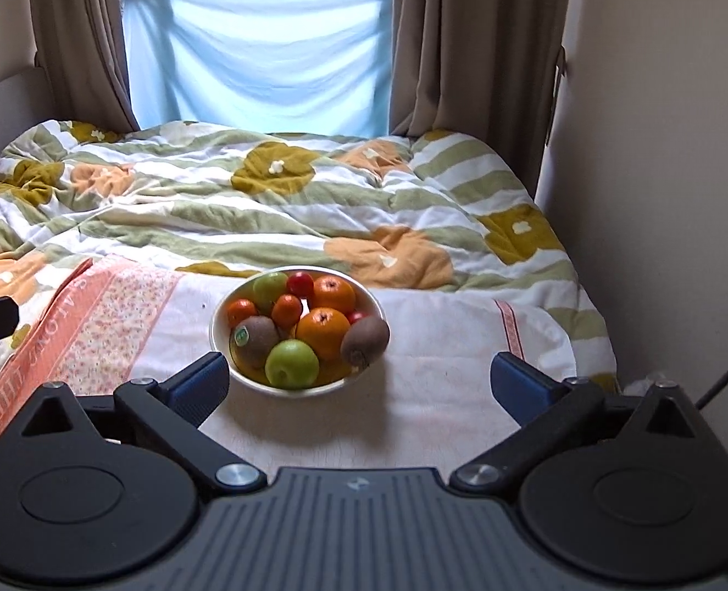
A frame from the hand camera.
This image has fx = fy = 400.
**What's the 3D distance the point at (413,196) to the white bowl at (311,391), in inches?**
29.4

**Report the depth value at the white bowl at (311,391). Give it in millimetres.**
391

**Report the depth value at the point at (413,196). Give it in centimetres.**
102.9

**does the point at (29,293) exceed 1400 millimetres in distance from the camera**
no

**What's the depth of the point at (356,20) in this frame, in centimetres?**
131.6

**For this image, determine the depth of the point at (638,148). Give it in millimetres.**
847

